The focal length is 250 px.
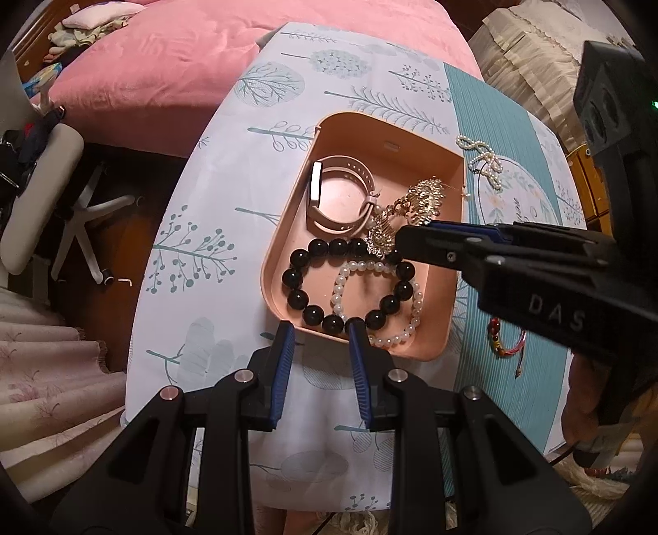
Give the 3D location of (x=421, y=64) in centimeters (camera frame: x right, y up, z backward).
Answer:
(17.0, 33.4, -31.6)

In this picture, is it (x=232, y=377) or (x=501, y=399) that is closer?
(x=232, y=377)

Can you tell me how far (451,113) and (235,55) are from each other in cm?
52.8

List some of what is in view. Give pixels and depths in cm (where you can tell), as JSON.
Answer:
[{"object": "gold leaf-shaped ornament", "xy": [424, 198], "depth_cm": 20.4}, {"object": "red beaded bracelet", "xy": [500, 338]}, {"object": "pearl string", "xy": [485, 159]}, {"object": "black bead bracelet", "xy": [294, 277]}, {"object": "pearl bracelet", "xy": [341, 280]}, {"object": "office chair", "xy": [41, 185]}]

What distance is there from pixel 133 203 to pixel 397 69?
1.046 m

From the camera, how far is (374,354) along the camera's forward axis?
9.5 cm

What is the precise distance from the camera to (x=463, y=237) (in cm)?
10.4

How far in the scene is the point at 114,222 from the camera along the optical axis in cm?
78.5

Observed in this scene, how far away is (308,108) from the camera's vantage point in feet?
0.804

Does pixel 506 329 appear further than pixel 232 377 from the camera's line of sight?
Yes

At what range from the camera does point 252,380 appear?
7.6 centimetres

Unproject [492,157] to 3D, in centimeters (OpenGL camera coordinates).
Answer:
(23.5, 14.0, -27.1)

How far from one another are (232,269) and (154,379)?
0.380 ft

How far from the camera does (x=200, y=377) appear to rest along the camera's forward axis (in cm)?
16.2

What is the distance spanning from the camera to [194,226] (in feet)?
0.633

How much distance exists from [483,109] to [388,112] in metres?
0.211

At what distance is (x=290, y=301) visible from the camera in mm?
177

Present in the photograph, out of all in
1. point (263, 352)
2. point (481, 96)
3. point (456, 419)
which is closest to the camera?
point (456, 419)
